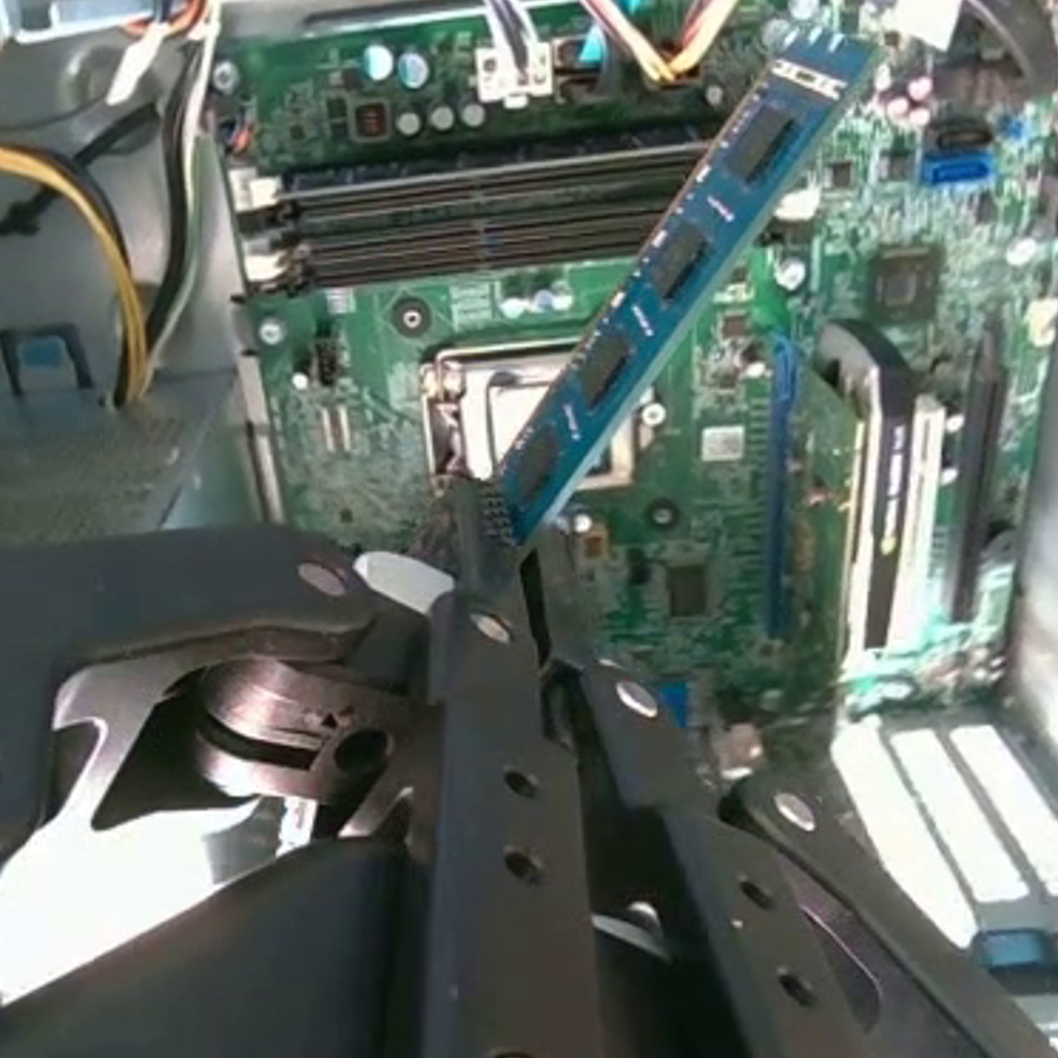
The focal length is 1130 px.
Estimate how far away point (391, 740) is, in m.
0.120
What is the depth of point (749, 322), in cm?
34.2
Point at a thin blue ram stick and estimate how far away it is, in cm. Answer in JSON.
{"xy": [820, 69], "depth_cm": 14.2}
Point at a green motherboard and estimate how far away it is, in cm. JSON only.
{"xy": [442, 237], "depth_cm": 32.6}
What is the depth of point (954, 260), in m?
0.329
